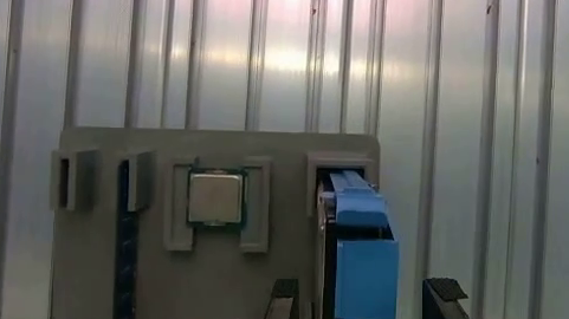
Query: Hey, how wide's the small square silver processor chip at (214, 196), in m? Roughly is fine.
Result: roughly 0.03 m
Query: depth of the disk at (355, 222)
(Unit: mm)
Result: 154 mm or so.
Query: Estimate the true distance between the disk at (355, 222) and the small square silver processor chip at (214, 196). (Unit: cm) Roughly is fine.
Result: About 16 cm apart.
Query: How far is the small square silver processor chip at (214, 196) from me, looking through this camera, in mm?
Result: Estimated at 291 mm.
